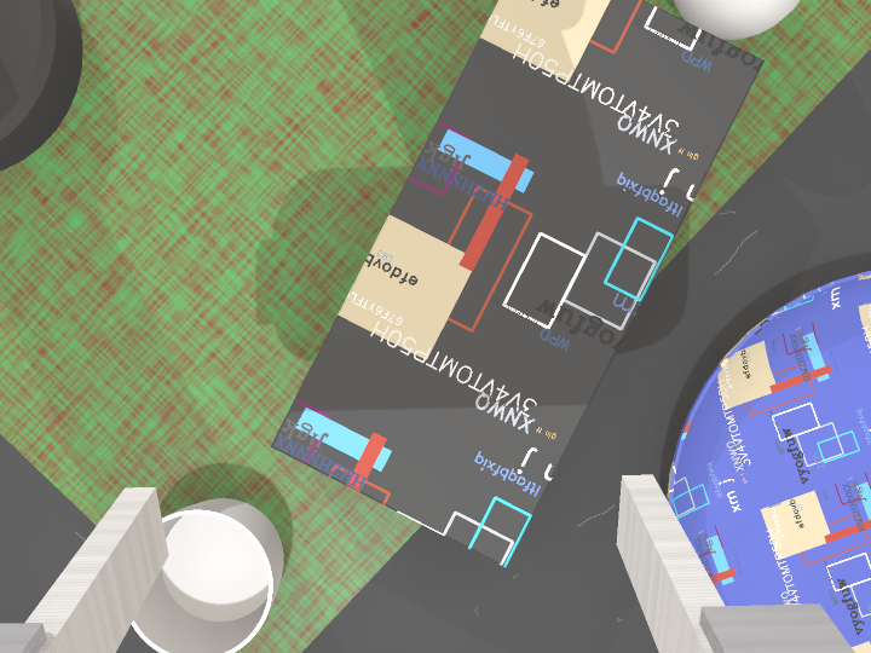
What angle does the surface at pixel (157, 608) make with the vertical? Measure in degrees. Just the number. 6
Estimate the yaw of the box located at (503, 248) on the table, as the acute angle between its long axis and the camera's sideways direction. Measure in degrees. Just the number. 63
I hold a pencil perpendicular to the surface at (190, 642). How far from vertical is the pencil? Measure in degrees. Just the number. 86
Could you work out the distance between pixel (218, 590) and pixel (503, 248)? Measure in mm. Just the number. 153
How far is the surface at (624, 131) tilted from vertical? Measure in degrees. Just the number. 90
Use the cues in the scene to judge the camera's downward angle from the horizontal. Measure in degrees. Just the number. 89
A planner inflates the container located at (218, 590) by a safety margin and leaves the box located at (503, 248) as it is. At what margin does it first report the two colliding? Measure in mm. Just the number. 27
